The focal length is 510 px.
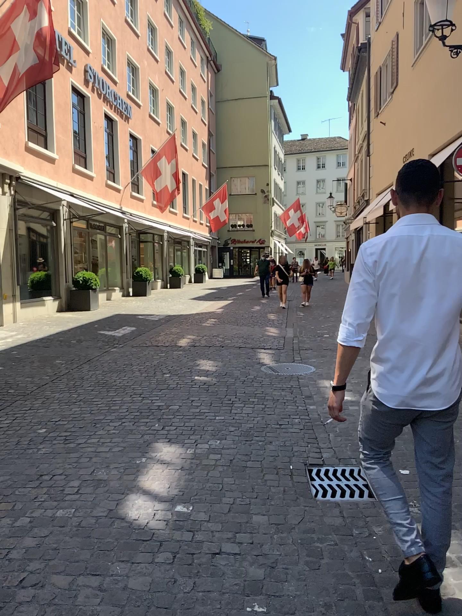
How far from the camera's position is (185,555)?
239cm

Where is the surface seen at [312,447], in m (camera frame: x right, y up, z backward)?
(0.61, -1.06, -3.87)

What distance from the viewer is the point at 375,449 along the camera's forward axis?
2.07 metres

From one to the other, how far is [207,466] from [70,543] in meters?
1.14

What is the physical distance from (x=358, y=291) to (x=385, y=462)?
0.71 m

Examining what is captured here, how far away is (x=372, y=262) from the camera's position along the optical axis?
1.89m

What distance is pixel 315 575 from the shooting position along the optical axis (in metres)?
2.27

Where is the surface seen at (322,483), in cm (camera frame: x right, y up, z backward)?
(57, -112, -324)

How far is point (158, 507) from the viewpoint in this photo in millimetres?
2873

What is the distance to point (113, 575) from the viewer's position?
2242 mm

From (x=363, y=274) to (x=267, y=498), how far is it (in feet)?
5.50

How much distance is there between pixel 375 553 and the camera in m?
2.44

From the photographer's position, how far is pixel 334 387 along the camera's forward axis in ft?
6.88

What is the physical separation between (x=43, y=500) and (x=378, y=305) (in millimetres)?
2253

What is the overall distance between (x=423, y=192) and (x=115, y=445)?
9.55 ft

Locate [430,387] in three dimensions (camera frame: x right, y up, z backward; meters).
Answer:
(0.73, -0.30, -1.90)

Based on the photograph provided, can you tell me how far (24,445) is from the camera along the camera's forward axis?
3928 millimetres
